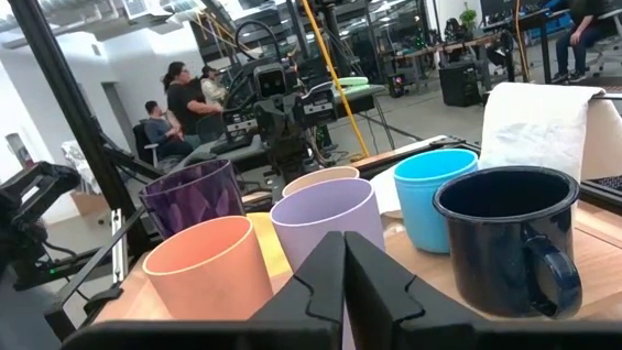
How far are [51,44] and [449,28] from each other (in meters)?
5.486

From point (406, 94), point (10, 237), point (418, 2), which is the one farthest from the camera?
point (406, 94)

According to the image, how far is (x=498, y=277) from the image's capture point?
10.39 inches

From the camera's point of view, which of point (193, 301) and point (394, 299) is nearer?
point (394, 299)

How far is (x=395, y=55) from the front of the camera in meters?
5.564

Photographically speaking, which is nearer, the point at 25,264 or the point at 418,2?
the point at 25,264

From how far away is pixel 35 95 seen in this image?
15.111 ft

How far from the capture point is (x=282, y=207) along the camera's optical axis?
0.274m

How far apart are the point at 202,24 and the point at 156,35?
761 millimetres

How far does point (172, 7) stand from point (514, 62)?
16.536ft

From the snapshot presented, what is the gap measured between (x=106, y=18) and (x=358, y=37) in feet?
12.400

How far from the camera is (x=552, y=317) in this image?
0.239 m

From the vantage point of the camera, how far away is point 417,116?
5135 mm

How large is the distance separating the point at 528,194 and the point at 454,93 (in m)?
5.655

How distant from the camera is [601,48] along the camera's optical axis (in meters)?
5.013

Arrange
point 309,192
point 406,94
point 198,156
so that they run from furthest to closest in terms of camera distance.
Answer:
1. point 406,94
2. point 198,156
3. point 309,192

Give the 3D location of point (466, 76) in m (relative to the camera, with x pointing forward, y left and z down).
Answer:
(5.235, -2.269, -1.437)

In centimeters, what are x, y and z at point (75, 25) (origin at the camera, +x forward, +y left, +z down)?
(528.2, 346.3, -219.0)

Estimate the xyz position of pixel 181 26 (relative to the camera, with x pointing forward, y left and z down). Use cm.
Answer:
(550.9, 198.6, -226.0)

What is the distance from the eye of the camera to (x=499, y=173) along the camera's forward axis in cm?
32.1

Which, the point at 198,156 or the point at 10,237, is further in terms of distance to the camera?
the point at 198,156

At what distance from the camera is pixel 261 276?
243mm

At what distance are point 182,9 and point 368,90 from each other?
5.176 m
